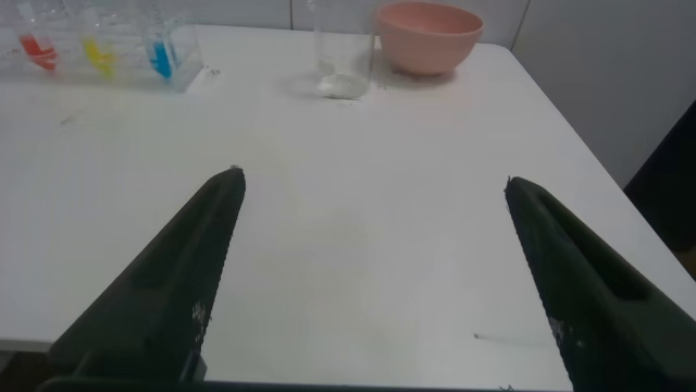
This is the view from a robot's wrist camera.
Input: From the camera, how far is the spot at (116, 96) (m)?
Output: 0.428 meters
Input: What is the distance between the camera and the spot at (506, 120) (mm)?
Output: 435 millimeters
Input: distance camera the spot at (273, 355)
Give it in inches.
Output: 8.4 inches
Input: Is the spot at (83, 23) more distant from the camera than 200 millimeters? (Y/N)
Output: Y
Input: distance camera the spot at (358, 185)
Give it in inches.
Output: 13.0 inches
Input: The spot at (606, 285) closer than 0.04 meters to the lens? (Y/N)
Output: N
